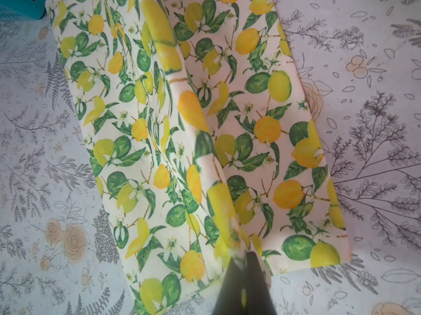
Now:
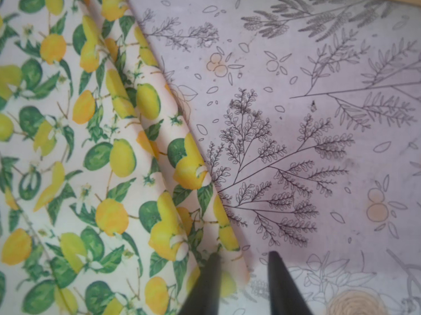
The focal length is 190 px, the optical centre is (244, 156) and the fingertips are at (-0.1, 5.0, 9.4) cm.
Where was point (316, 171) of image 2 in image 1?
out of view
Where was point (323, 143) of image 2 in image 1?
out of view
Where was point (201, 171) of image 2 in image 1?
[319, 153]
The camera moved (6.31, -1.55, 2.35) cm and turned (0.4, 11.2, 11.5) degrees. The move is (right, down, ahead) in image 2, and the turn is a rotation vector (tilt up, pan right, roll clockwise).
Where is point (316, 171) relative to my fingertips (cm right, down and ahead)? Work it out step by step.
Match in image 1: out of view, so can't triangulate
Depth by eye ≈ 12.6 cm
Right of the camera = (x - centre x) * depth / focal length = (316 - 244) * 12.6 / 190 = 4.8 cm
Down from the camera = (y - centre y) * depth / focal length = (171 - 156) * 12.6 / 190 = 1.0 cm
Offset = (right, down, depth) - fingertips = (4.8, 1.0, 12.6) - (-0.1, 5.0, 9.4) = (4.9, -4.0, 3.2) cm
Between the fingers? no
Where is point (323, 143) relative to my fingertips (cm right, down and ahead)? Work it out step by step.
Match in image 1: out of view, so can't triangulate
Depth by eye ≈ 12.6 cm
Right of the camera = (x - centre x) * depth / focal length = (323 - 244) * 12.6 / 190 = 5.2 cm
Down from the camera = (y - centre y) * depth / focal length = (143 - 156) * 12.6 / 190 = -0.9 cm
Offset = (right, down, depth) - fingertips = (5.2, -0.9, 12.6) - (-0.1, 5.0, 9.4) = (5.3, -5.9, 3.2) cm
Between the fingers? no
